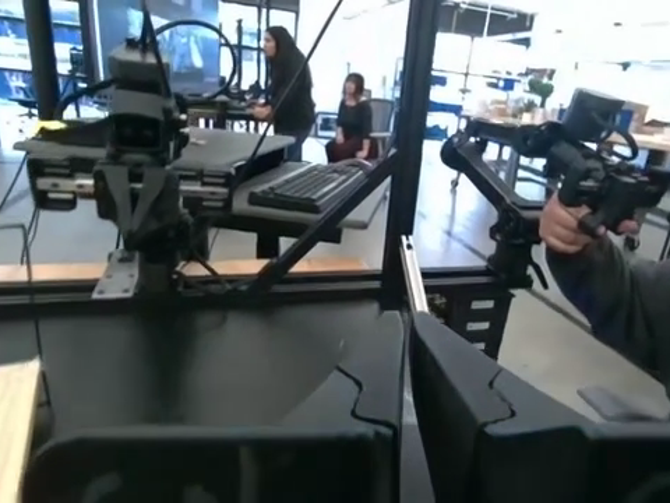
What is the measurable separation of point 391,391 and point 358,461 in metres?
0.03

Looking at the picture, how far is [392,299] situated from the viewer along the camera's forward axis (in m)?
0.72

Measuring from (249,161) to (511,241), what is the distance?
619mm

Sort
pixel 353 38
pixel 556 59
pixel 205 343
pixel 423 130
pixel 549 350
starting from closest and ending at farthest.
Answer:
1. pixel 205 343
2. pixel 423 130
3. pixel 549 350
4. pixel 353 38
5. pixel 556 59

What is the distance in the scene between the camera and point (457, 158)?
0.84m

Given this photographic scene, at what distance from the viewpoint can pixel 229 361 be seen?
1.766ft

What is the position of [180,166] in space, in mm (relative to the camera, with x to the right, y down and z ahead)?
(-158, -87, 478)

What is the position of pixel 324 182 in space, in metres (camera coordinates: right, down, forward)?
(-0.022, -0.161, 1.060)

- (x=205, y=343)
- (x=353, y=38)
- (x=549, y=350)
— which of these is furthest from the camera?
(x=353, y=38)

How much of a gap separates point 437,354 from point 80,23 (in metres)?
1.08

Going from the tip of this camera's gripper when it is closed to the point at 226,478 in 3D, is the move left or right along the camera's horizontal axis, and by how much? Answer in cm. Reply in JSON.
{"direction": "left", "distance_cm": 2.6}

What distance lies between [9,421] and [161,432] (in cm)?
42.7

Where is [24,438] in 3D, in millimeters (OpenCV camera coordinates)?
(-234, 141, 353)

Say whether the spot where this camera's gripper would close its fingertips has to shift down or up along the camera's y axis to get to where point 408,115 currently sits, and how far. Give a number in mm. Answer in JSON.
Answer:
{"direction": "up", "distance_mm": 216}

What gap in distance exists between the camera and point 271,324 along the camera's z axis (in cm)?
62.5

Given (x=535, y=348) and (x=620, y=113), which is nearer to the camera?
(x=620, y=113)

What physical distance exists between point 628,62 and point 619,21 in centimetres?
38.1

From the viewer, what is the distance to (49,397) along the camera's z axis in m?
0.46

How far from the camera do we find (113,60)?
1.494 ft

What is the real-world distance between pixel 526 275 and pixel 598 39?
14.570ft

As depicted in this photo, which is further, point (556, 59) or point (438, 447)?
point (556, 59)

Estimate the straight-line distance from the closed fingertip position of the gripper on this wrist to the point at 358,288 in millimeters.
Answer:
617

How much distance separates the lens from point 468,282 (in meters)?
0.77

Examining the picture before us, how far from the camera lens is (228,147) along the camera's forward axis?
1138mm

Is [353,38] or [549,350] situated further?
[353,38]

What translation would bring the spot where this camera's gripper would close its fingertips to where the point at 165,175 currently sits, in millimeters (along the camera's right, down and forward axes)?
(-181, -93, 340)

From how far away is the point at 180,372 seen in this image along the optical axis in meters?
0.51
